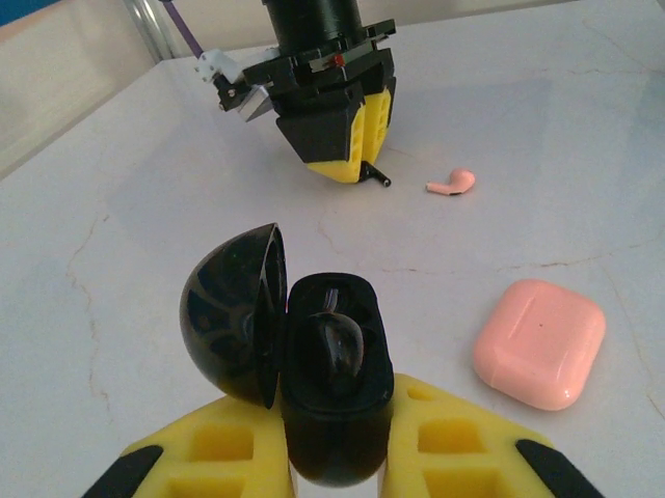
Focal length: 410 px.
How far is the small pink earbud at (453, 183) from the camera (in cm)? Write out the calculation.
Real span ≈ 2.8 cm
Endpoints: (435, 193), (473, 174)
Span in pixels = √((473 − 435)² + (193 − 174)²) = 42 px
Distance from the camera = focal length × real span / span in pixels = 410 × 2.8 / 42 = 27.3 cm
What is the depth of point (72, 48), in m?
0.592
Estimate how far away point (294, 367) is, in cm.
7.1
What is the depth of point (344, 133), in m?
0.260
